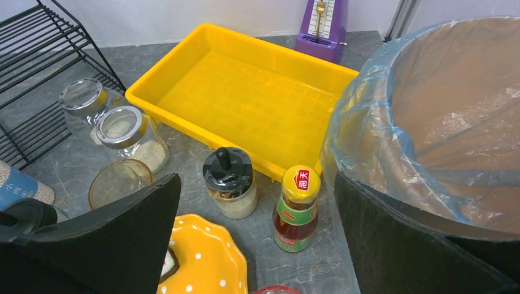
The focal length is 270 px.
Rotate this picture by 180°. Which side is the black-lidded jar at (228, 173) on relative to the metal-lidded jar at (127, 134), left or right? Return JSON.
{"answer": "left"}
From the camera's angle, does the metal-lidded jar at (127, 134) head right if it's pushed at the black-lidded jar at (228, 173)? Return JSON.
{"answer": "yes"}
